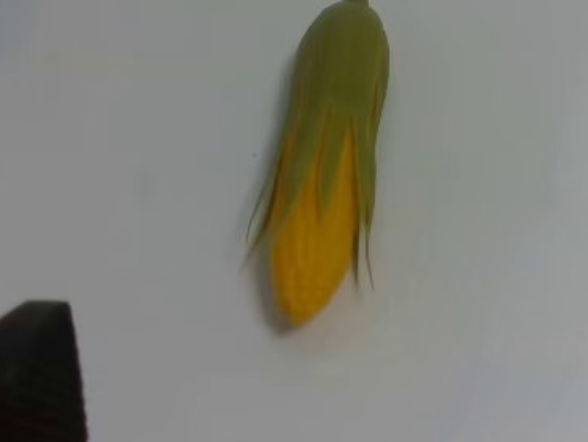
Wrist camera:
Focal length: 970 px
How much reach is still needed along the approach axis to get level with the corn? Tell me briefly. -> 30.4cm in the pointing direction.
How far is the corn laterally from where the fingertips are? Tell me briefly. -> Roughly 3.4cm to the left.
